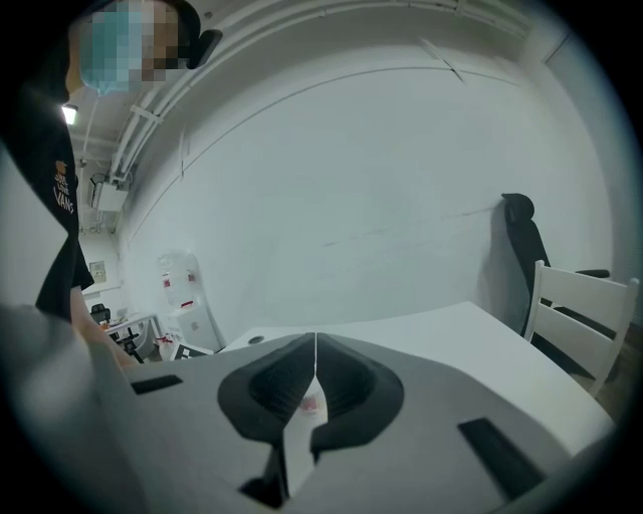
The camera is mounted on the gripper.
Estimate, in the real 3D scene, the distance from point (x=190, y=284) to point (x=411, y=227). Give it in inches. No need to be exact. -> 62 in or so.
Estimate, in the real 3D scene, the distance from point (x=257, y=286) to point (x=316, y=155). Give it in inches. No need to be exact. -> 33 in or so.
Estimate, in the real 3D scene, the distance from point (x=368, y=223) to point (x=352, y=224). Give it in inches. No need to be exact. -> 3 in or so.
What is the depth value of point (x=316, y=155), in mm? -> I'd say 739 mm.
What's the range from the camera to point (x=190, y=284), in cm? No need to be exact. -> About 102 cm from the camera.
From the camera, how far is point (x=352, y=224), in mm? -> About 728 mm.
